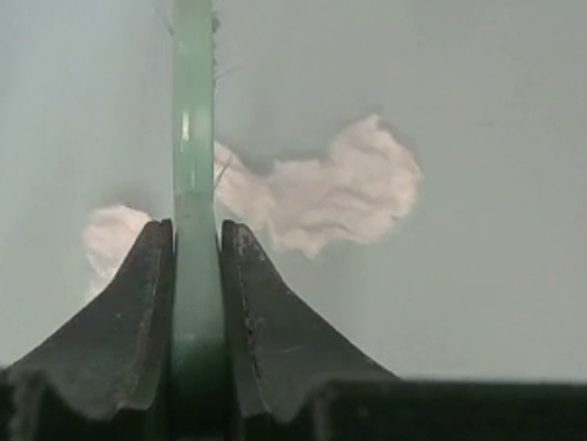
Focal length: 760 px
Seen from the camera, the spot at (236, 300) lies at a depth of four inches.
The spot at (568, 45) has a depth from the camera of twenty-three inches.
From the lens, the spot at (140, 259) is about five inches away.
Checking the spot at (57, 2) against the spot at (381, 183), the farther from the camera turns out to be the spot at (57, 2).
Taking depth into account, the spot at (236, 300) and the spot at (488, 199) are nineteen inches apart.
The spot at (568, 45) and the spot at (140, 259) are twenty-one inches apart.
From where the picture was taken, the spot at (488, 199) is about twenty-two inches away.
